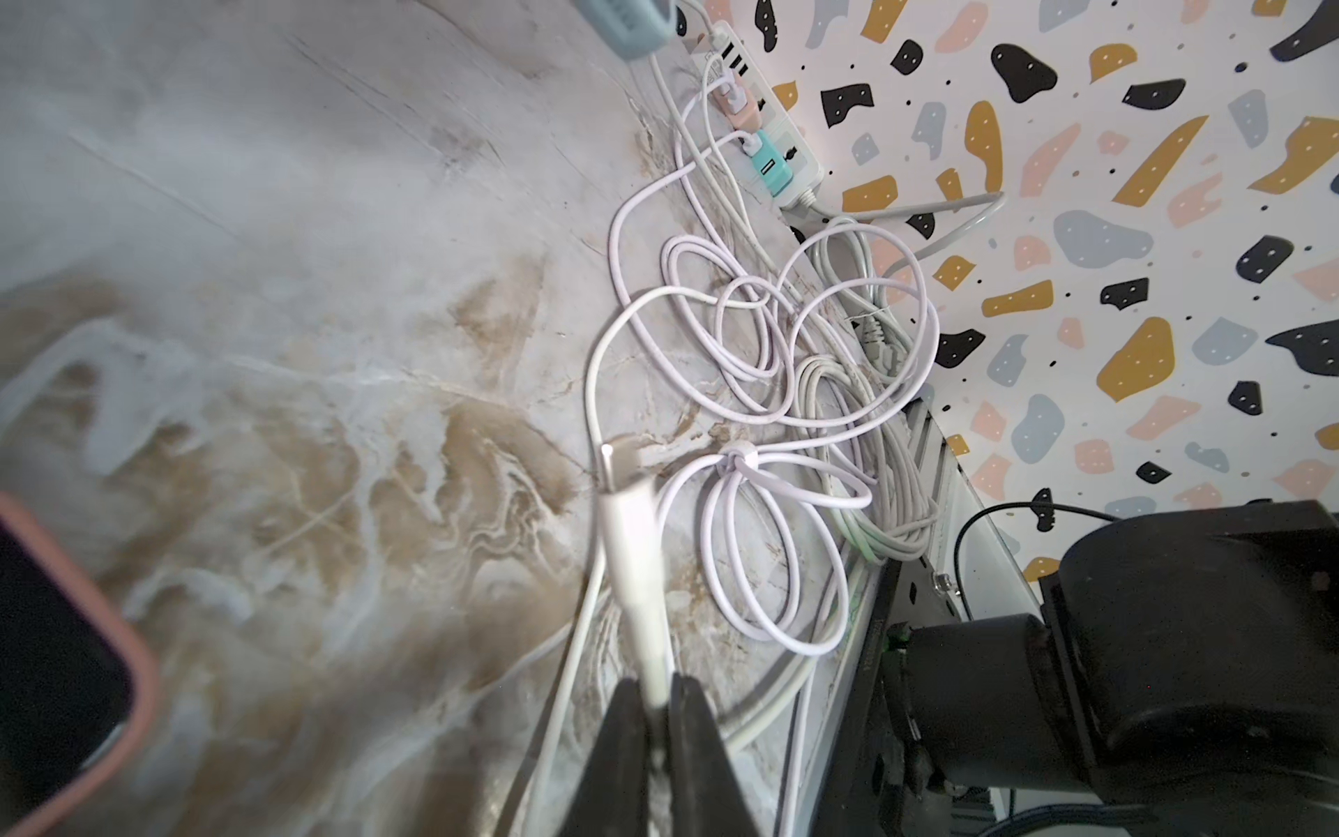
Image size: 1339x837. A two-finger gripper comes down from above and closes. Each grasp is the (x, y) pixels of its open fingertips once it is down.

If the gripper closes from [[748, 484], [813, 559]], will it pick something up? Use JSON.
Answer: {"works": true}

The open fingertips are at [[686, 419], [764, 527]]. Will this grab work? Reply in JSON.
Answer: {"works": false, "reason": "finger_hits_object"}

